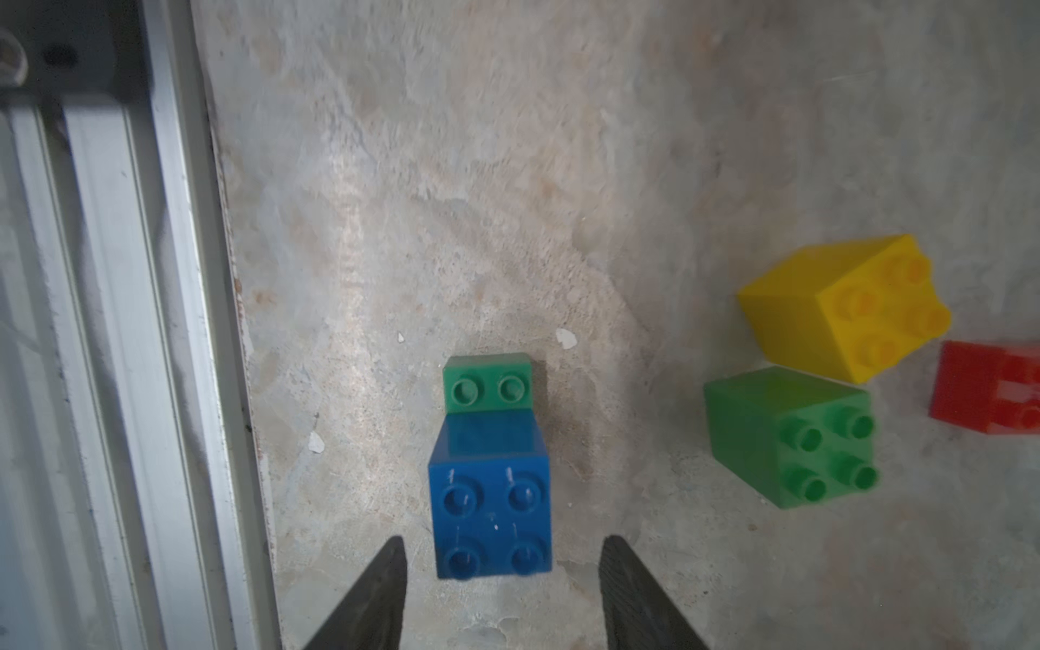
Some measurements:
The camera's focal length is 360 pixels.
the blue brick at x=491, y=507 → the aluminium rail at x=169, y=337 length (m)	0.143
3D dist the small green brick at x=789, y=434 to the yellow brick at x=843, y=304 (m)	0.040
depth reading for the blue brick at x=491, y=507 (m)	0.095
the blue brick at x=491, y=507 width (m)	0.031
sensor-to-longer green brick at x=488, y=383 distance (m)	0.129
